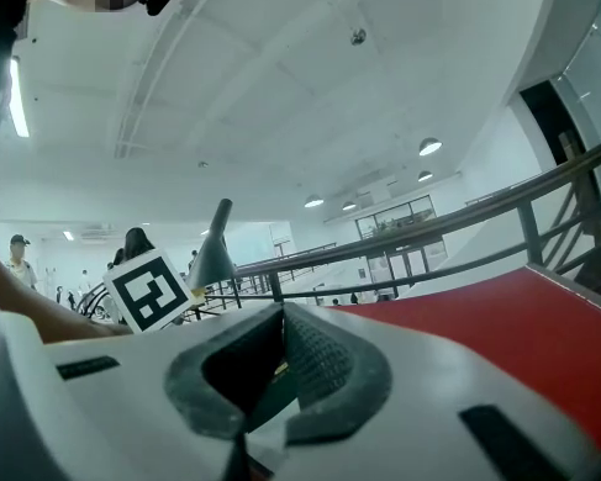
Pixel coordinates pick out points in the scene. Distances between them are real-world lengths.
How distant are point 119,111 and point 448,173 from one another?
8557mm

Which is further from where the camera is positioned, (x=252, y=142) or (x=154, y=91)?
(x=252, y=142)

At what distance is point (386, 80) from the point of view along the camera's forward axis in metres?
2.709

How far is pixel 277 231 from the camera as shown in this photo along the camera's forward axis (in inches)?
224.12

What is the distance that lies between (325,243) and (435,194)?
446.6 centimetres

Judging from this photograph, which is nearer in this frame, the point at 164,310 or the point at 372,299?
the point at 164,310

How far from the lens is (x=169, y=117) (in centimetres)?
233.1

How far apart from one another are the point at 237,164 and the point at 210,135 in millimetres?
1335

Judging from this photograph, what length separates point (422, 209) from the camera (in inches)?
235.01

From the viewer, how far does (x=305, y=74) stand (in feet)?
7.722

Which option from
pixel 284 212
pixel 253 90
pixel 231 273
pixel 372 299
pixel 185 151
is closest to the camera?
pixel 231 273

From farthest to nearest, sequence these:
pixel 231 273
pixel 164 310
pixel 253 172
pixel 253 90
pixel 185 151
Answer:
pixel 253 172
pixel 185 151
pixel 253 90
pixel 231 273
pixel 164 310

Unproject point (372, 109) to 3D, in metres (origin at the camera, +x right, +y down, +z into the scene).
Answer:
(1.705, -2.911, 3.500)

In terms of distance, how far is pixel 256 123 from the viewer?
3.258 m

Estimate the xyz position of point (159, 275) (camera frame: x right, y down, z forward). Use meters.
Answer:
(-0.132, 0.037, 0.149)

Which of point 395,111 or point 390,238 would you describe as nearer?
point 390,238

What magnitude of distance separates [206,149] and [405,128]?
5.301 m

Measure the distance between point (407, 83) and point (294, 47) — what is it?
256.6cm

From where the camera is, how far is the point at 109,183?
8.122 feet

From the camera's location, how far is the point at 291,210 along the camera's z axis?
19.493 ft

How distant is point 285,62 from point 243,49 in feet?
2.249

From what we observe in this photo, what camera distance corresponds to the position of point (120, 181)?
263.3 cm

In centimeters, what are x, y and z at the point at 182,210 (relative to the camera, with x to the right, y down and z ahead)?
(-266.1, -62.6, 366.5)
